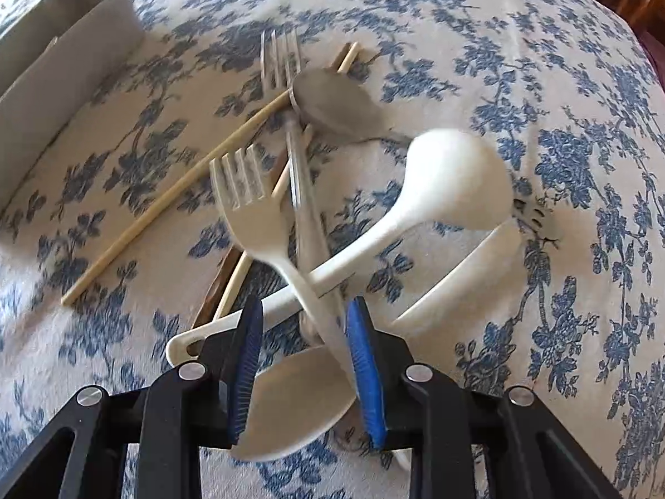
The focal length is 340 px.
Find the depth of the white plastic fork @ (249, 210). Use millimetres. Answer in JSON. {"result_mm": 152}
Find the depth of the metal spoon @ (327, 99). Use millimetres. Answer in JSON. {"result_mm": 175}
